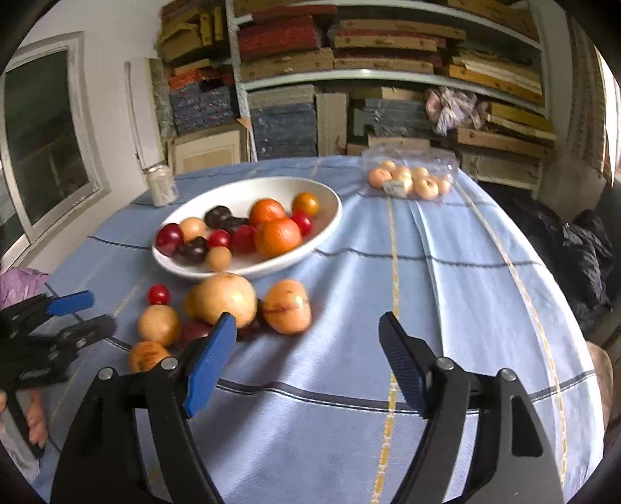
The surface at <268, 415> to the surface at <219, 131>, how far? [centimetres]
150.1 centimetres
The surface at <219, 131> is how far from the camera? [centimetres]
124.6 centimetres
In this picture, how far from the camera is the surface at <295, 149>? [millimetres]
1318 millimetres
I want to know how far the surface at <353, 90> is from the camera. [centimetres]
110.1 centimetres
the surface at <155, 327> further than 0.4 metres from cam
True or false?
False
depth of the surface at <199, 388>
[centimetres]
6.6 centimetres
